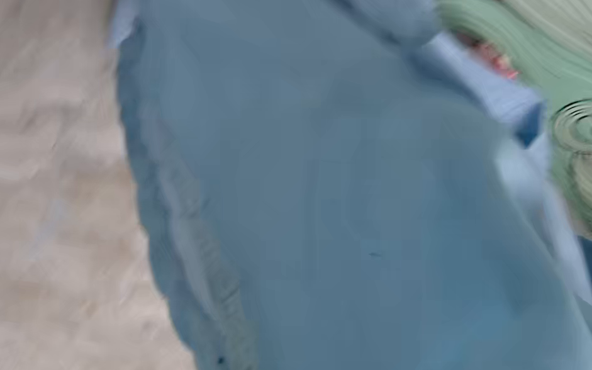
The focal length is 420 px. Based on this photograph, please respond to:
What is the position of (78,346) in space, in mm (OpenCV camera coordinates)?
(-121, 86, 256)

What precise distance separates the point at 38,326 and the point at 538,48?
0.534 metres

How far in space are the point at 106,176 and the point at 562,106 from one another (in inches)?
21.48

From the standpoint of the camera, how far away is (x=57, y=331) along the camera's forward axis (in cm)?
25.1

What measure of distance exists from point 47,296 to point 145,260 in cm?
5.2

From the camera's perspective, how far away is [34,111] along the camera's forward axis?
25.3cm

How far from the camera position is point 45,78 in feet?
0.844

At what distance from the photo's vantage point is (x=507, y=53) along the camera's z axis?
0.499 m

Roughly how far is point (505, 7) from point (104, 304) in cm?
46.6

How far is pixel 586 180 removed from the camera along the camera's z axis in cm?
62.6

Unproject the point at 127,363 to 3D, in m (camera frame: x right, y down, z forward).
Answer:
(-0.100, 0.102, 0.269)

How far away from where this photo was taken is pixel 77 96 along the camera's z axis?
0.265 meters

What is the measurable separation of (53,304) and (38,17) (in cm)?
14.8

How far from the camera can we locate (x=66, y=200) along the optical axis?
0.258 m

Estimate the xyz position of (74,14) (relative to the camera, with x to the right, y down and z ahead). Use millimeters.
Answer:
(-124, -91, 268)

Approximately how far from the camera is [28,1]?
0.256 meters

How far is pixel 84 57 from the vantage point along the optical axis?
0.882 feet
